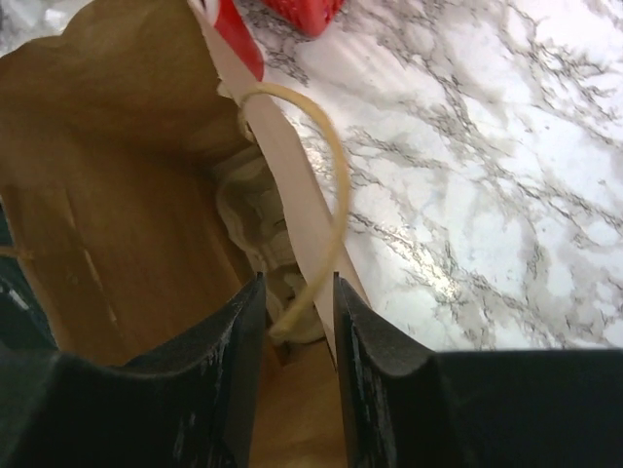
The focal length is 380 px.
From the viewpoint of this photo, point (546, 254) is 17.7 in away.
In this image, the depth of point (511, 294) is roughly 17.9 in.
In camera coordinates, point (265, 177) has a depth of 17.8 in.
